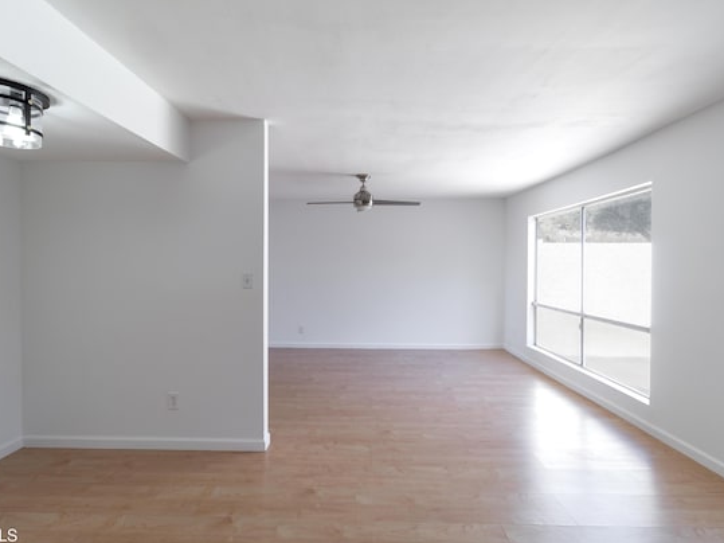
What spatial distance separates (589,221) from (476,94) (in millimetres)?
2885

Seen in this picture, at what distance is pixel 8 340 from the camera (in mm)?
2879

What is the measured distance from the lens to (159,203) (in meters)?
3.02

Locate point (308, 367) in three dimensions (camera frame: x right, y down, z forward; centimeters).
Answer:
(-75, 134, 554)

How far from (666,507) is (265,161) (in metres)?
3.43

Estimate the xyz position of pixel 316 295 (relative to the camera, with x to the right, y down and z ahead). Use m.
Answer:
(-0.78, 0.40, 6.80)

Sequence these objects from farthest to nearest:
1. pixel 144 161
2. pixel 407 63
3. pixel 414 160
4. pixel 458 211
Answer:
pixel 458 211 > pixel 414 160 > pixel 144 161 > pixel 407 63

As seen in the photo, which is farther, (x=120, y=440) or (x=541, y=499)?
(x=120, y=440)

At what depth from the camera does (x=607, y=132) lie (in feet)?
10.9

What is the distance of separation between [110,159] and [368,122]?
193 cm

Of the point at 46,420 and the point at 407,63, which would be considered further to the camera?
the point at 46,420

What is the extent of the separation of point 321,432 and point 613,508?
2088 millimetres

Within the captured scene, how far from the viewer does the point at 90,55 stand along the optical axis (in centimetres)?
195

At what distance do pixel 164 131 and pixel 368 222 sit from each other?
4411 millimetres

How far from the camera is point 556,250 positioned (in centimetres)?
547

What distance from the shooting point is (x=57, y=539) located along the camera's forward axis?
201cm

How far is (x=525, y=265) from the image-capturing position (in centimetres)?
604

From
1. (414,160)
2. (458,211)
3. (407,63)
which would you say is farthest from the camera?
(458,211)

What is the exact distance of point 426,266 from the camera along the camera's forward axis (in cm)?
681

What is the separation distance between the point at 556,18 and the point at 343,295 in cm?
538

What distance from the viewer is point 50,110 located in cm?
199

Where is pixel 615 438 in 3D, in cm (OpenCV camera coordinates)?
(209, 138, 335)

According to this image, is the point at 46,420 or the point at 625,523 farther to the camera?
the point at 46,420
